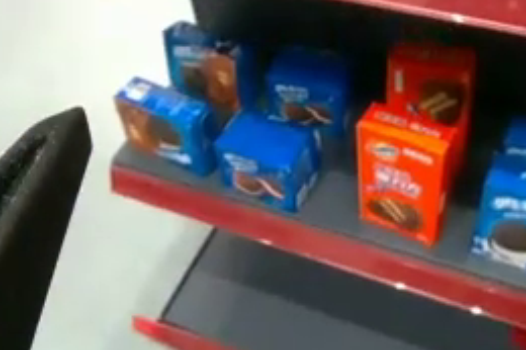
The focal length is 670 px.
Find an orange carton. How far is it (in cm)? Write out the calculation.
Location: (403, 144)
Endpoints: (359, 165), (448, 183)
Apparent span = √((448 - 359)² + (183 - 165)²) = 91 px
Physical span ≈ 10.6 cm
Distance = focal length · physical span / apparent span = 670 · 10.6 / 91 = 78.0 cm
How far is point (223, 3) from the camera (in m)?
1.047
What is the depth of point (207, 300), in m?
1.296
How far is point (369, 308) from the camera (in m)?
1.259
